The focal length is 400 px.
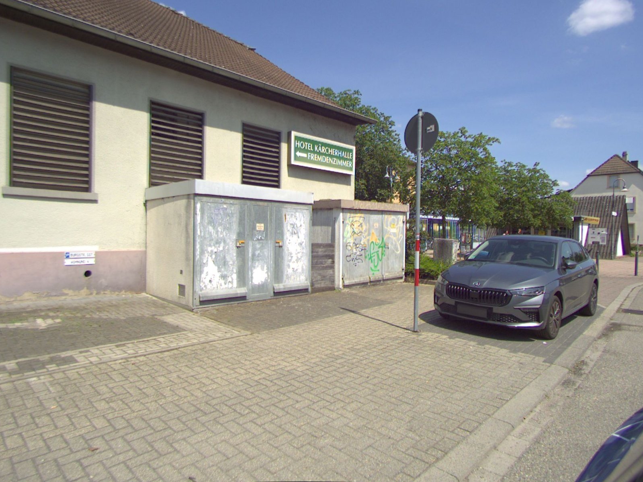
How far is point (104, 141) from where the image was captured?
7.79 meters

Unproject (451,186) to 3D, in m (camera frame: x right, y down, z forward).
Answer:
(6.11, -2.46, 19.07)

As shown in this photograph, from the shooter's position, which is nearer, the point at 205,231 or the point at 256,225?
the point at 205,231

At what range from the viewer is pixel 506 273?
19.8 feet

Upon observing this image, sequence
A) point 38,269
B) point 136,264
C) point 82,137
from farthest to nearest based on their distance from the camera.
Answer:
1. point 136,264
2. point 82,137
3. point 38,269

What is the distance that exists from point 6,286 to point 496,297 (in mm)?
8020

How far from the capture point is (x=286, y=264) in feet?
27.6

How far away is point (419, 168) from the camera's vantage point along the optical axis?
64.7 ft

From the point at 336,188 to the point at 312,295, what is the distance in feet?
16.1

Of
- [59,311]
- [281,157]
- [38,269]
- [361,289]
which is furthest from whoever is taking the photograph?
[281,157]

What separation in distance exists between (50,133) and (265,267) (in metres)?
4.66

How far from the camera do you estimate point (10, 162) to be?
6763 mm

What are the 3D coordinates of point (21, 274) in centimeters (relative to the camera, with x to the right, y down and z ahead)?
(-532, 58, 685)

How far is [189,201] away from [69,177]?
8.21 feet

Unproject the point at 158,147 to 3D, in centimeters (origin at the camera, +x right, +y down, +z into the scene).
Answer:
(-362, -200, 870)

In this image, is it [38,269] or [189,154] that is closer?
[38,269]

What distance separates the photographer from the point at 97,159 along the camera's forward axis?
7.72 m

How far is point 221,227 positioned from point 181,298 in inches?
57.6

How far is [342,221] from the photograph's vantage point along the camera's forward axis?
9634 millimetres

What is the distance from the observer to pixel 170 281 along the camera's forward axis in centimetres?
759

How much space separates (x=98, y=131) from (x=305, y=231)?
183 inches

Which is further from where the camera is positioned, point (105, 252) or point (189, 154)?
point (189, 154)

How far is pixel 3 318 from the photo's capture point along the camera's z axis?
568cm
